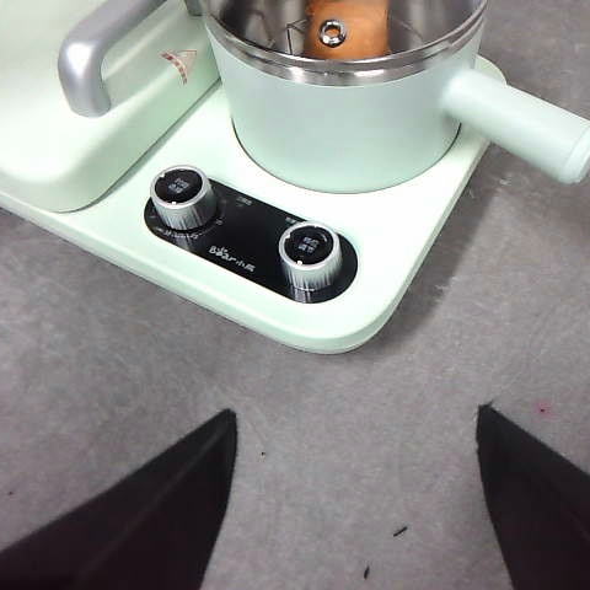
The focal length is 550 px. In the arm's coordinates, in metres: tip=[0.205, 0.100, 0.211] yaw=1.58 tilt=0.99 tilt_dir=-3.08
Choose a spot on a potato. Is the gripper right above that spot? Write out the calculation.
Potato: at (350, 31)
Going straight down, the gripper lands at: (377, 574)
Offset right in the image ≈ -0.007 m
Offset up in the image ≈ 0.237 m
Image right, in the arm's axes = (cos(yaw), sin(yaw)) = (cos(1.58), sin(1.58)) = (-0.009, 1.000)
Image up, in the arm's axes = (-sin(yaw), cos(yaw)) = (-1.000, -0.009)
Move = offset right × image right + offset up × image up = -0.007 × (-0.009, 1.000) + 0.237 × (-1.000, -0.009) = (-0.237, -0.009) m
New position = tip + move = (0.205, 0.100) + (-0.237, -0.009) = (-0.032, 0.091) m
Distance to move = √((-0.237)² + (-0.009)²) = 0.237 m
Lined up (within 0.02 m)? 0.237 ≥ 0.02, so no
